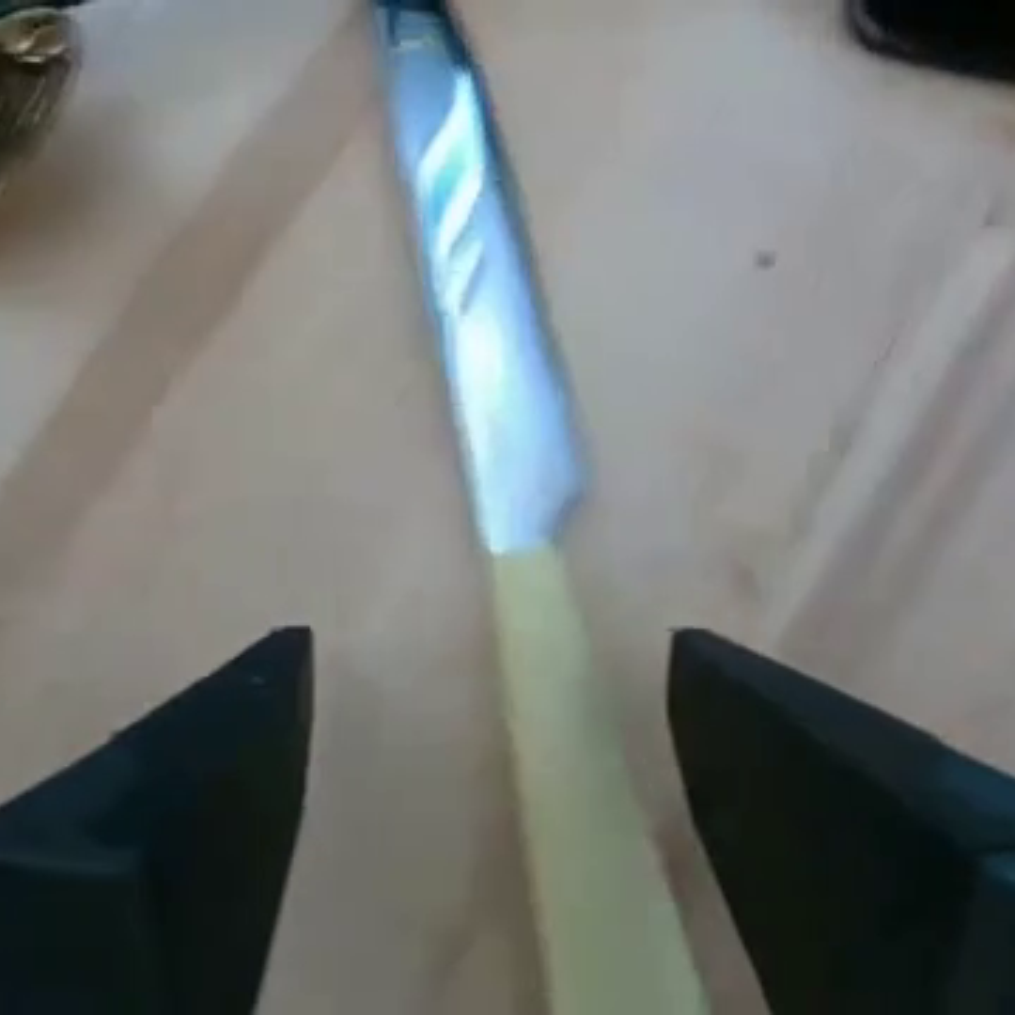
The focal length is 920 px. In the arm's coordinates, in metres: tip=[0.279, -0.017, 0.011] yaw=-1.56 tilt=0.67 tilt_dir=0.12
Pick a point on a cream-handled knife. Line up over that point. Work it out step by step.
Cream-handled knife: pixel (506, 537)
Spot straight below the gripper: (471, 692)
Offset right in the image ≈ 0.006 m
Offset up in the image ≈ 0.022 m
Image right, in the arm's axes = (cos(yaw), sin(yaw)) = (cos(-1.56), sin(-1.56)) = (0.011, -1.000)
Image up, in the arm's axes = (-sin(yaw), cos(yaw)) = (1.000, 0.011)
Move = offset right × image right + offset up × image up = 0.006 × (0.011, -1.000) + 0.022 × (1.000, 0.011) = (0.022, -0.006) m
Goal = tip + move = (0.279, -0.017) + (0.022, -0.006) = (0.301, -0.023) m
Distance to move = √(0.022² + (-0.006)²) = 0.023 m
Already lined up (within 0.02 m)? 0.023 ≥ 0.02, so no
